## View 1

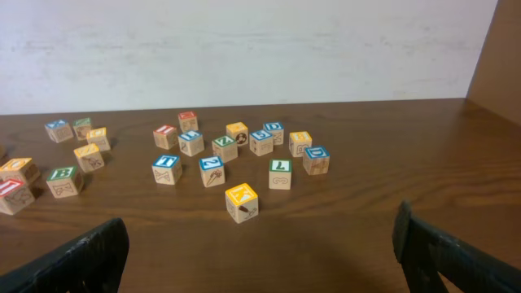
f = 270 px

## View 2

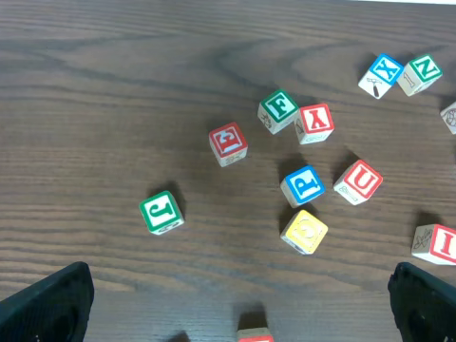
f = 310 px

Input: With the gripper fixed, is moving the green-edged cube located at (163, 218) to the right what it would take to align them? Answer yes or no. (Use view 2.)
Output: Yes.
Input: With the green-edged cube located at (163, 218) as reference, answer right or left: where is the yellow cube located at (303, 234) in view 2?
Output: right
